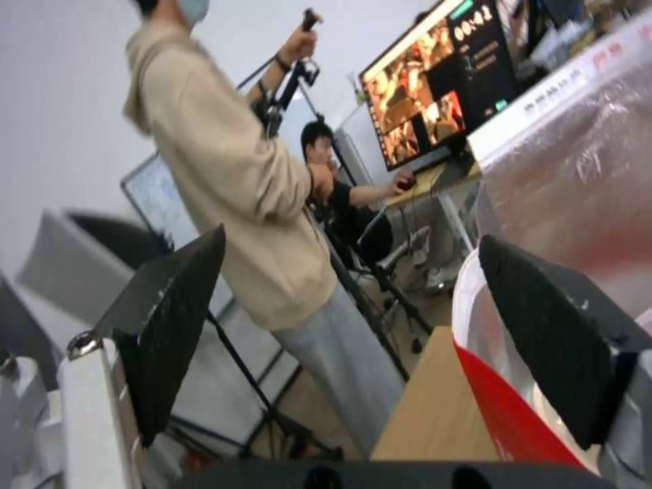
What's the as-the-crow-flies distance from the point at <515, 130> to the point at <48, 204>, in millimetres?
2697 millimetres
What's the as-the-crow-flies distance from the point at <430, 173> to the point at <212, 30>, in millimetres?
2283 millimetres
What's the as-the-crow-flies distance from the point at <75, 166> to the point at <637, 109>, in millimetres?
2797 millimetres
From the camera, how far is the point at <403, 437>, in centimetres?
60.9 centimetres
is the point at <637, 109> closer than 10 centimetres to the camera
no
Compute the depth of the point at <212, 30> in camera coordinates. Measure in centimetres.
284.6 centimetres
